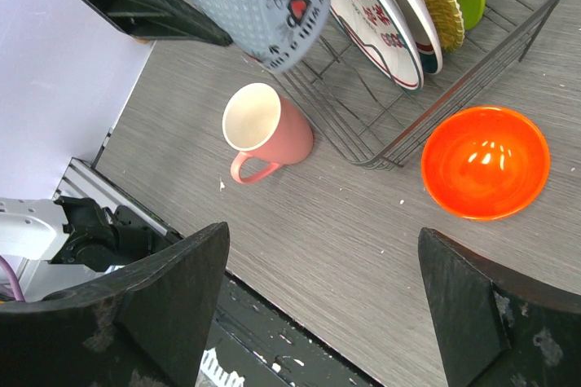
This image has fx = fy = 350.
If this photo were flipped left to right, which half would the part of the tan plate near 449,24 appear in, left or right?
Answer: left
Holding the pink mug still, which way must the gripper be shifted, right or left as the camera sees it, to end up at the pink mug?
Answer: left
Which sideways error, left or right from the camera's view, does the gripper have when the pink mug is the reference?
Answer: right
